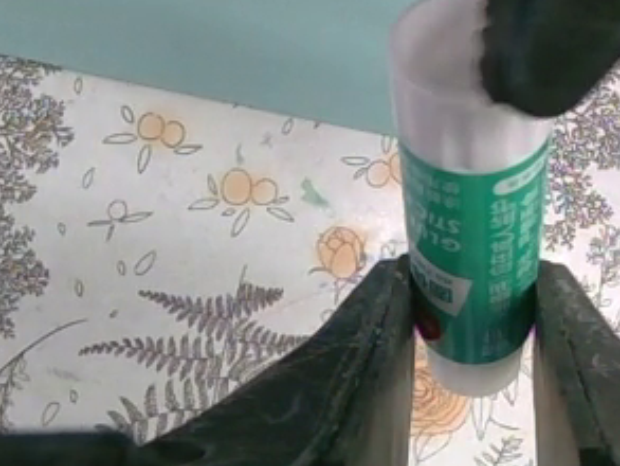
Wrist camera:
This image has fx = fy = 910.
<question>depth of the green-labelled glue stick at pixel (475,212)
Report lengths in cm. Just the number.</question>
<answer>11.0</answer>
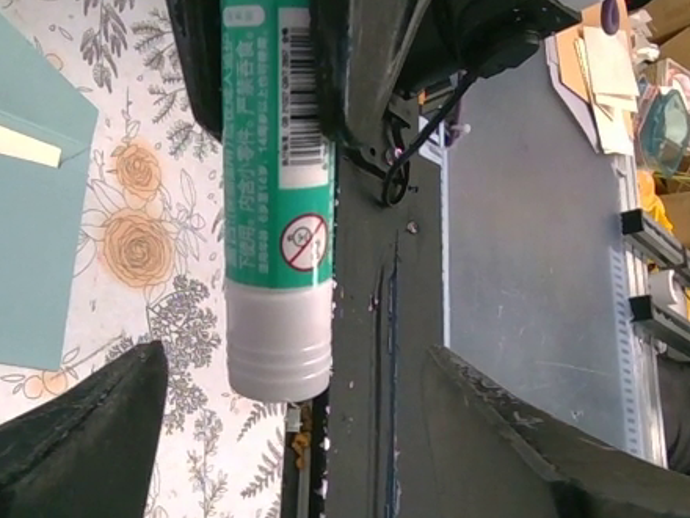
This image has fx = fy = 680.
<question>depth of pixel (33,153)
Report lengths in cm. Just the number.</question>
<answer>29.9</answer>
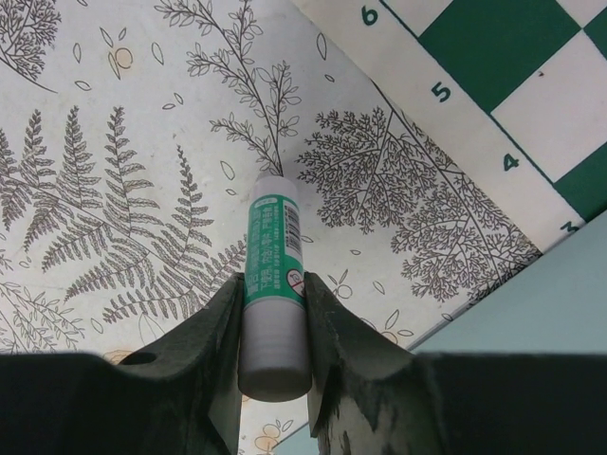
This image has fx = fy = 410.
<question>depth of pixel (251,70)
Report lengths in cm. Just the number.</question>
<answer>15.3</answer>
